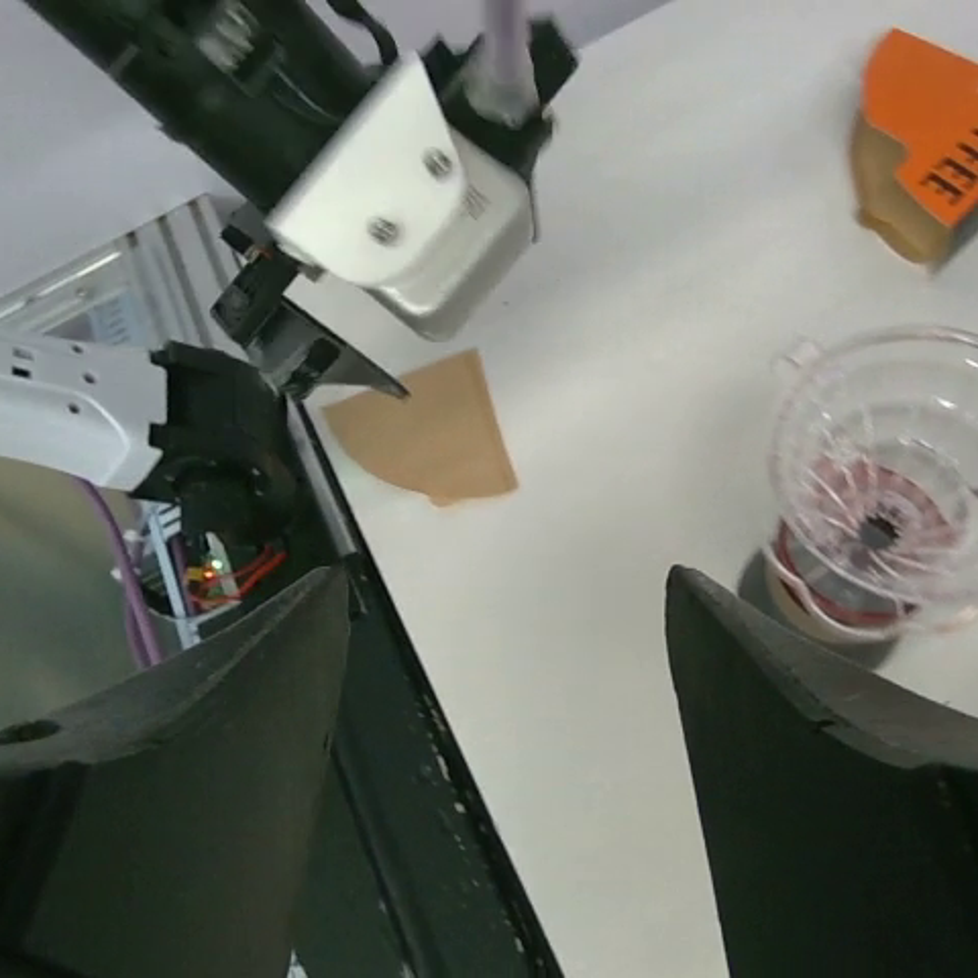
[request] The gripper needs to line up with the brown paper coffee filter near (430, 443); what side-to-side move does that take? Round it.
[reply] 2 in to the left
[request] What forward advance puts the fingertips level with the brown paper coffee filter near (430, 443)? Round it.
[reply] 12 in
